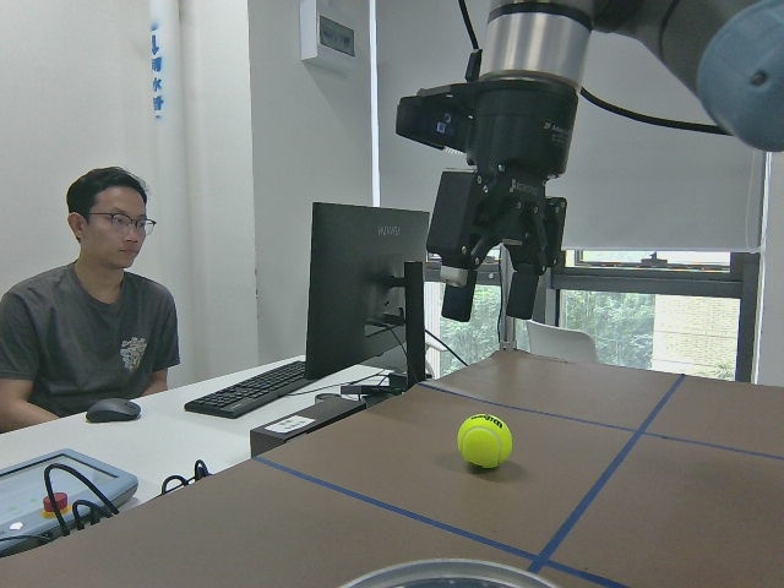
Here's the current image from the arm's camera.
Is the claim 'the monitor seen at [365, 293] is nearer the camera than the ball seen at [485, 441]' true? -> No.
Which of the monitor seen at [365, 293] or the ball seen at [485, 441] would a right-to-left scan of the image pass over second? -> The monitor.
Between the claim that the ball seen at [485, 441] is further left than the monitor seen at [365, 293] and the claim that the monitor seen at [365, 293] is further left than the ball seen at [485, 441], which is correct, the second claim or the first claim? -> The second claim.
